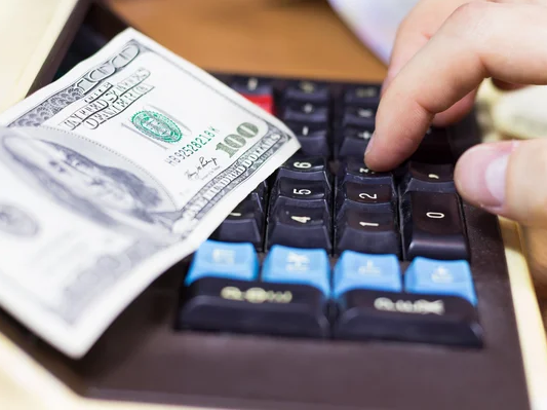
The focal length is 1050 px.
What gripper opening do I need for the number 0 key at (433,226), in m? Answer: Looks like 0.019 m.
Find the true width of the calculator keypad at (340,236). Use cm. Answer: About 7.1 cm, judging by the image.
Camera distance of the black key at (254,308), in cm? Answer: Roughly 26.7 cm from the viewpoint.
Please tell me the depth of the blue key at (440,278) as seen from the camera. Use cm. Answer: The camera is 28.4 cm from the blue key at (440,278).
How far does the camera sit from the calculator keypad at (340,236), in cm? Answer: It's 29.7 cm away.
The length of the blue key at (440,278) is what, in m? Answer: I make the blue key at (440,278) about 0.019 m.
